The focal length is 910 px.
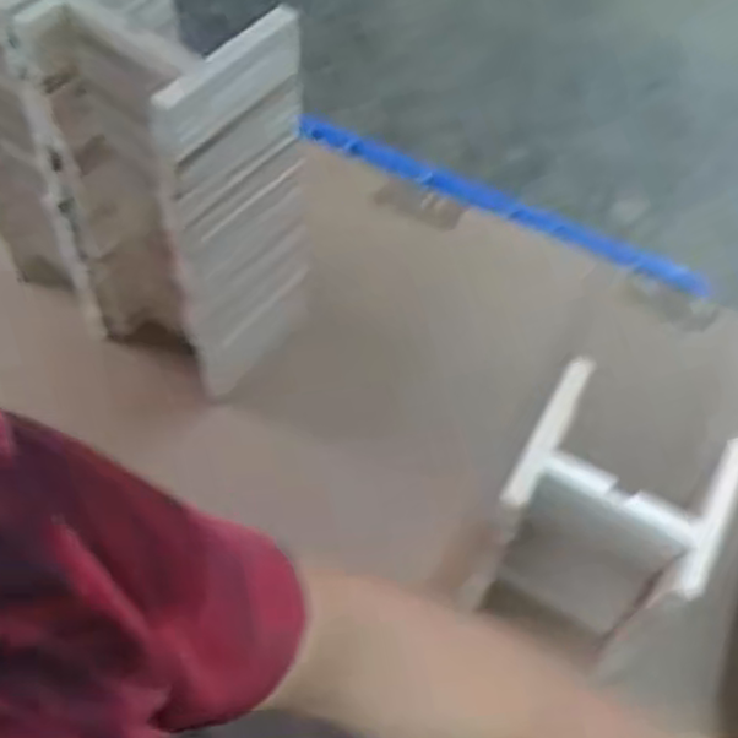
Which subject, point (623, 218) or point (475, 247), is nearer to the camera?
point (475, 247)

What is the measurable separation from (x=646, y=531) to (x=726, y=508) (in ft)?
0.205

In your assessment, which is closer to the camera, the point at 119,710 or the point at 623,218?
the point at 119,710

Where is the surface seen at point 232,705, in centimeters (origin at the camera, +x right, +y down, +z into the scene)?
(-5.7, 14.1, 39.1)

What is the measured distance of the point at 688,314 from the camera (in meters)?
1.086

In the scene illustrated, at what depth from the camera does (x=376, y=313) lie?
1.128 meters

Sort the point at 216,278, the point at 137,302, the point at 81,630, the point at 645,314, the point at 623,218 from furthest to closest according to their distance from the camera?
the point at 623,218 > the point at 645,314 > the point at 137,302 > the point at 216,278 > the point at 81,630

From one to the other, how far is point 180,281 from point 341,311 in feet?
1.086

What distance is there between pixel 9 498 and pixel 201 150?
1.506 ft

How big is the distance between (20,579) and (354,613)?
236mm

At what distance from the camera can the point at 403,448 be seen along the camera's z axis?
1112 millimetres

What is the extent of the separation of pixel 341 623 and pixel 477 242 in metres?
0.739

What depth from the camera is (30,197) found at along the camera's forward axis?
3.100ft

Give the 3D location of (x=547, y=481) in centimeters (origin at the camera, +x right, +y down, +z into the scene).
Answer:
(13.8, 8.7, 71.3)

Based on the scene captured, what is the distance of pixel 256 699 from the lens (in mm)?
404

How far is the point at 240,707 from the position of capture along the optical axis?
1.306 feet

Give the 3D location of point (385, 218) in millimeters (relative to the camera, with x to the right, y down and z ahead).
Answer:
(21, -188, 1136)

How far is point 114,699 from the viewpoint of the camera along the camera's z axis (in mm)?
289

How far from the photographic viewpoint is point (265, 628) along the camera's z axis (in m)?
0.393

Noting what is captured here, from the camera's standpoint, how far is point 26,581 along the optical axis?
0.275 m

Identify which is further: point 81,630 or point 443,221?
point 443,221

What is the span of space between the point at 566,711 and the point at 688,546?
241 mm

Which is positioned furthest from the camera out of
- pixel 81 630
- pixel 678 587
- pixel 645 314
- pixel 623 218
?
pixel 623 218
